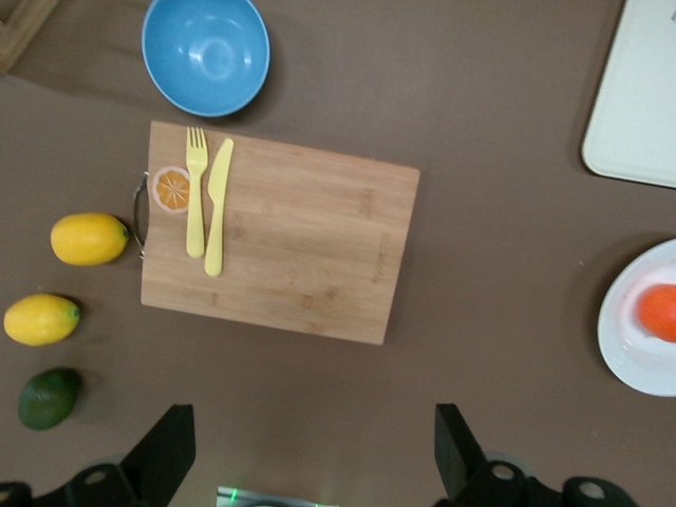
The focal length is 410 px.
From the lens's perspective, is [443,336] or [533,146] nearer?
[533,146]

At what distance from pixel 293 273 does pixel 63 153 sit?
1.061 feet

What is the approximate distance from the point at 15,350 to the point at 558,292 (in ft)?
2.492

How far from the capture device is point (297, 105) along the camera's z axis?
1.615 feet

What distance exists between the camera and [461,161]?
0.507 m

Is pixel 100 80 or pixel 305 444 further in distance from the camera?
pixel 305 444

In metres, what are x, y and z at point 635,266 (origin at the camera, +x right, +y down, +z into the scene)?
(0.373, 0.011, 0.515)

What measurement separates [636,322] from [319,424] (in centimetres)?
46.6

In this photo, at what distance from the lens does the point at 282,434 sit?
605 mm

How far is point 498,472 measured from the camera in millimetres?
103

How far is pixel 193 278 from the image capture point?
1.748ft

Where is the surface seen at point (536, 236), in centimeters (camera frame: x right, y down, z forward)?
(25.3, -2.9, 53.0)

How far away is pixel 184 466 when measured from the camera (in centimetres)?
14.3

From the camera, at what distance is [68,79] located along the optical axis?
1.599 ft

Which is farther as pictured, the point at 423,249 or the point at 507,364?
the point at 507,364

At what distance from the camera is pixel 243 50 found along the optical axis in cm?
46.7

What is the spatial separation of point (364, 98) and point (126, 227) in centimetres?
34.2
